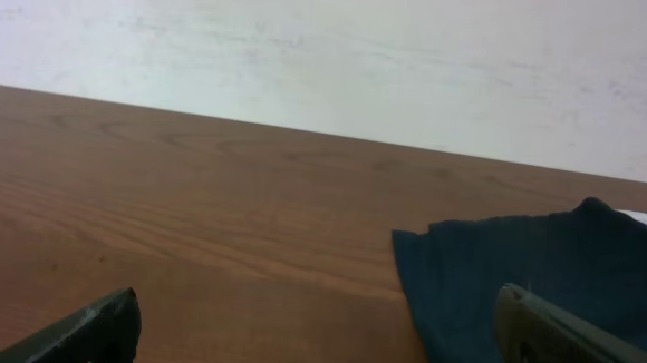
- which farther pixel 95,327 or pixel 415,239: pixel 415,239
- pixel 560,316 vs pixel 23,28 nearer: pixel 560,316
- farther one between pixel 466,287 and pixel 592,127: pixel 592,127
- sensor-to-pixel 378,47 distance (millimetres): 537
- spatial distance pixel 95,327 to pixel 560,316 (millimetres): 99
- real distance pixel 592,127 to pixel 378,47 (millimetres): 340
